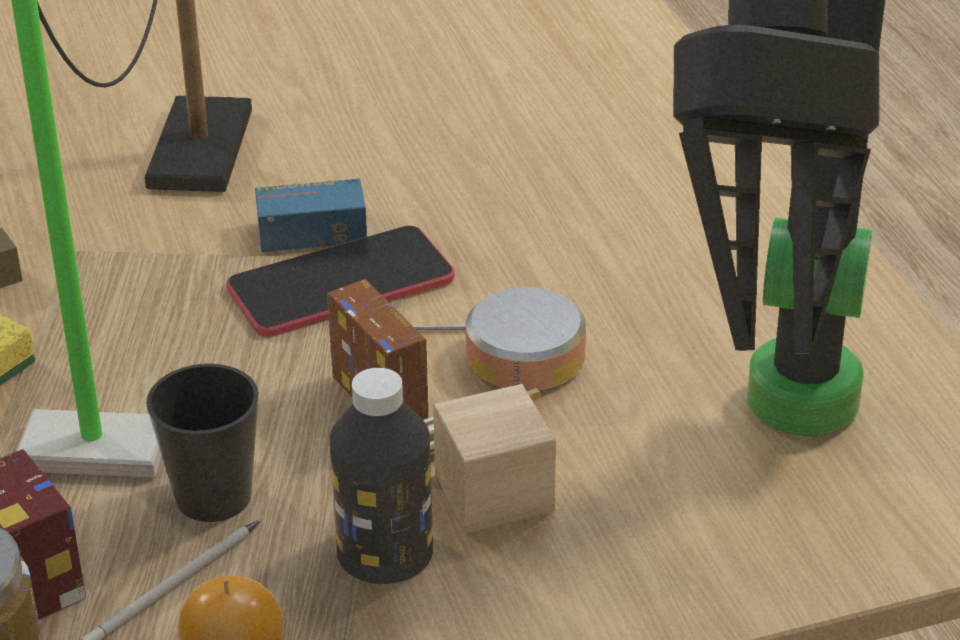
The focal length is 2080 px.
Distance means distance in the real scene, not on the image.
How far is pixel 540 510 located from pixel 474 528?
0.149ft

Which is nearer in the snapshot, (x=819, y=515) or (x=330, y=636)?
(x=330, y=636)

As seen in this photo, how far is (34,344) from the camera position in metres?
1.499

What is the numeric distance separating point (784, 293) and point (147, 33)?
0.500 m

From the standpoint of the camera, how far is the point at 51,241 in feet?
4.244

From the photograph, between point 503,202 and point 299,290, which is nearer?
point 299,290

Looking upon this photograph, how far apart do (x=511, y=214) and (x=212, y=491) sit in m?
0.411

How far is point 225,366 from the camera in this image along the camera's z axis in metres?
1.341

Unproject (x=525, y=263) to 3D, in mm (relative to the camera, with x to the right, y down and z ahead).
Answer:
(35, -43, 1578)

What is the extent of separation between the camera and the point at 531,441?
131.4cm

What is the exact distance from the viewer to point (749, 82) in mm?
983

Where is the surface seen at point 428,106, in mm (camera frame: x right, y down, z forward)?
(-44, -181, 1764)

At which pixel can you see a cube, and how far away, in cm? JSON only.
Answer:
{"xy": [494, 458], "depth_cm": 130.6}

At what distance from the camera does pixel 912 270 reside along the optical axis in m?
2.682

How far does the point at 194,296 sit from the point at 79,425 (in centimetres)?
19.0

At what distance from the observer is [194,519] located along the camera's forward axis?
134.7 centimetres

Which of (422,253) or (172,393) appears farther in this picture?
(422,253)

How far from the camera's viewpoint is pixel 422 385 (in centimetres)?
139.9

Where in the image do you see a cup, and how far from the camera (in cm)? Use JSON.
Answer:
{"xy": [206, 456], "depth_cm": 130.2}
